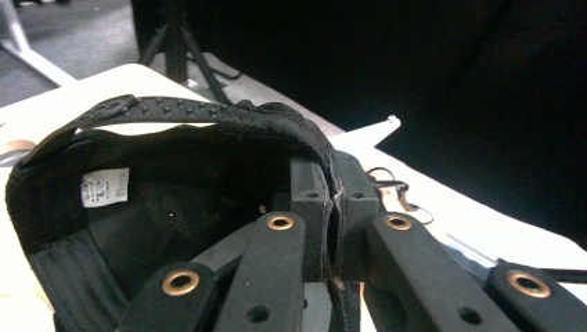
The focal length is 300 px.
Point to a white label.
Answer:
(107, 187)

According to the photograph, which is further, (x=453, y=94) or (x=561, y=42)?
(x=453, y=94)

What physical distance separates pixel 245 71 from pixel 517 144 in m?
1.15

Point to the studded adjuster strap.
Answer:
(172, 109)

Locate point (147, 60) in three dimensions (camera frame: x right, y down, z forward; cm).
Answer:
(-65.9, -47.9, 134.6)

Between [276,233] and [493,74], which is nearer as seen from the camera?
[276,233]

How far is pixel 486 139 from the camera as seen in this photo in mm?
1021

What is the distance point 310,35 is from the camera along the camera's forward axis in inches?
46.21

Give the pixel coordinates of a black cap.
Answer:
(140, 208)

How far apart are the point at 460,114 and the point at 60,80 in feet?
5.45

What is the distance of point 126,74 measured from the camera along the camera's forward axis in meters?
0.52

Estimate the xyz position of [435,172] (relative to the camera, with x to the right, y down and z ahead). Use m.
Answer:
(0.561, 0.024, 1.187)

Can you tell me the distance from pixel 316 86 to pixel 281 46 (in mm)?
224

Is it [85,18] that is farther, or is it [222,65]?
[85,18]

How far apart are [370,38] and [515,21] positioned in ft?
1.37

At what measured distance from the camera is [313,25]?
114.6cm

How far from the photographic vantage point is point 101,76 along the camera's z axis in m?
0.50

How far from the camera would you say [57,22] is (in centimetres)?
168.8

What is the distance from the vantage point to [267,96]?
1.41 m

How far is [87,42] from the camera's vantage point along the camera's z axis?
162.4 cm
